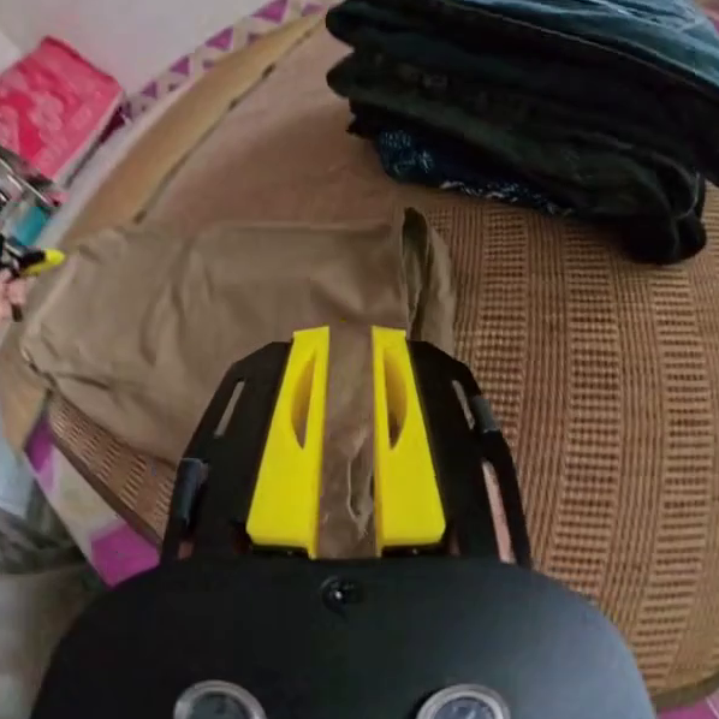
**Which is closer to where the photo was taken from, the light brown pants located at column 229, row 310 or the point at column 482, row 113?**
the point at column 482, row 113

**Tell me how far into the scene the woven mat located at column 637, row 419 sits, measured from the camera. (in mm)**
198 mm

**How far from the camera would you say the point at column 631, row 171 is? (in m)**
0.177 m

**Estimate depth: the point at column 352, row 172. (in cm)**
41.7 cm

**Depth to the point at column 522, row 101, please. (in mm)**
214 mm

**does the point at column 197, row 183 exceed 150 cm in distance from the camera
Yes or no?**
no

